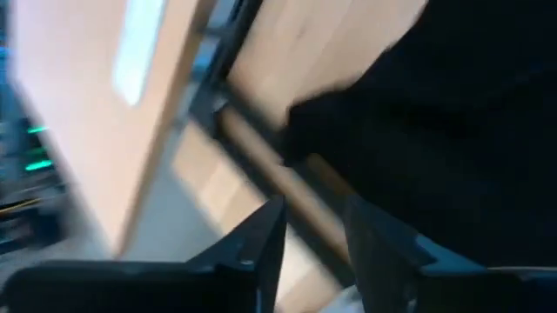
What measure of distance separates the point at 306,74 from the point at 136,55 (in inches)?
12.22

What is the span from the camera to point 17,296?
3.7cm

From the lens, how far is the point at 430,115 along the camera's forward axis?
0.791 ft

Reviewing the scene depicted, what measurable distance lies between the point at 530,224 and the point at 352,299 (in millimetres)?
172

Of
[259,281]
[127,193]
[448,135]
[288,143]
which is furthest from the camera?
[127,193]

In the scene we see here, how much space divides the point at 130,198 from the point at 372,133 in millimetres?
467

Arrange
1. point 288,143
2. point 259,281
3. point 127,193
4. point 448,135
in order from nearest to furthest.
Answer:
point 259,281 < point 448,135 < point 288,143 < point 127,193

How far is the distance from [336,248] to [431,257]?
25.5cm

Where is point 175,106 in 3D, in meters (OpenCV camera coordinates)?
(-0.161, -0.081, 0.430)

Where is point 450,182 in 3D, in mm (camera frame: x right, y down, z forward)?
(144, 19, 239)

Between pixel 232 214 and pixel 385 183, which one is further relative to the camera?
pixel 232 214

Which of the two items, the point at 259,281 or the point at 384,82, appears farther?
the point at 384,82

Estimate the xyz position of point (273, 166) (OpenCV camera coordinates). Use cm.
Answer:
(-0.9, 0.8, 33.9)

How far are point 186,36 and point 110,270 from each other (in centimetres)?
39.6

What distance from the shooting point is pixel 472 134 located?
8.90 inches

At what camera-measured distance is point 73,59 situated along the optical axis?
592 mm

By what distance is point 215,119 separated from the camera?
0.372 m

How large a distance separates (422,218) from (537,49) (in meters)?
0.152

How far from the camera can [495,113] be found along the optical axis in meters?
0.216

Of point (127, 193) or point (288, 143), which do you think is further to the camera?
point (127, 193)

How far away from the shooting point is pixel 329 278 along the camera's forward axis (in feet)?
1.020

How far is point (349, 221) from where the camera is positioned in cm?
9.8

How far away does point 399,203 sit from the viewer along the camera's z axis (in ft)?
0.862
